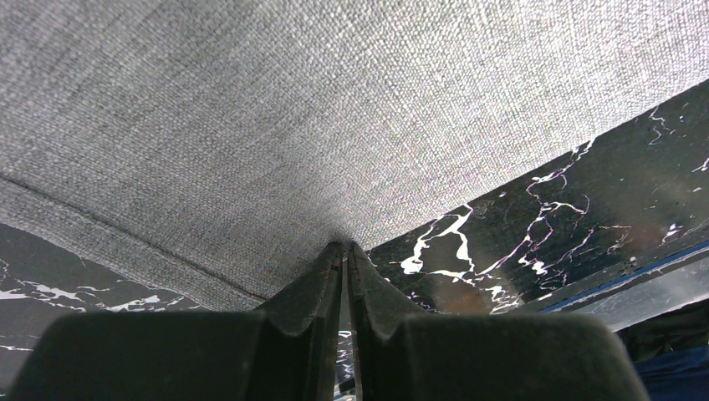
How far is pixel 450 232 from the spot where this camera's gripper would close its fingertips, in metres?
0.053

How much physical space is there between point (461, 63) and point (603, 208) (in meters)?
0.156

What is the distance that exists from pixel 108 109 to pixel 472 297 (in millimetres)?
248

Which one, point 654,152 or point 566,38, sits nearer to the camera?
point 566,38

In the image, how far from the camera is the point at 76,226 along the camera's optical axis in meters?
0.099

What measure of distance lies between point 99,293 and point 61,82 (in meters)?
0.088

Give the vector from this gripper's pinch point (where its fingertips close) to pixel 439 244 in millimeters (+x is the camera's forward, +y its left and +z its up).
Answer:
(25, -46, -2)

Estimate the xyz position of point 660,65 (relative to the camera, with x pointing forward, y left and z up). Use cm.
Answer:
(11.0, -9.6, 4.3)

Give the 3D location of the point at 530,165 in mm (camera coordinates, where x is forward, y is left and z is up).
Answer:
(133, -67, 14)

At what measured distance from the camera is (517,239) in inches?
7.73

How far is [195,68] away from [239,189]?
3.8 cm

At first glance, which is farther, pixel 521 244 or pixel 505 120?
pixel 521 244

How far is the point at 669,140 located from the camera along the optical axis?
0.155 m

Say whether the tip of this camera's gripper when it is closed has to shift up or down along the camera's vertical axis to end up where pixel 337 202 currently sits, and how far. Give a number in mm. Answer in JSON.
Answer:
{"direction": "up", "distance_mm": 18}

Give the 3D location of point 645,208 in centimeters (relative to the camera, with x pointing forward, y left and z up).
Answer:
(21.2, -17.7, -0.3)

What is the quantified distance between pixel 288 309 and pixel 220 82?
0.052 m

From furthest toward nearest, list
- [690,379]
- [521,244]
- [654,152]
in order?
[690,379], [521,244], [654,152]

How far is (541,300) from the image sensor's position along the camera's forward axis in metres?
0.323

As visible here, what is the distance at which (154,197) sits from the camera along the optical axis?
0.328ft

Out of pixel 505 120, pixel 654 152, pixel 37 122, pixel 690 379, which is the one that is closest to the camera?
pixel 37 122

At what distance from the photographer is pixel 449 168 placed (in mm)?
121

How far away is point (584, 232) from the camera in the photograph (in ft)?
0.713

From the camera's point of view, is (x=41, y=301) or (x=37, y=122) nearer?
(x=37, y=122)

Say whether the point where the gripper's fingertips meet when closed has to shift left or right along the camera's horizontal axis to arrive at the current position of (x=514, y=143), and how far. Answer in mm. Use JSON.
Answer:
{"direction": "right", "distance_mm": 58}

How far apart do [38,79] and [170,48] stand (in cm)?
2.6

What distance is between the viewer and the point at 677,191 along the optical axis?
20.5 cm

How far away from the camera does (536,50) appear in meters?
0.093
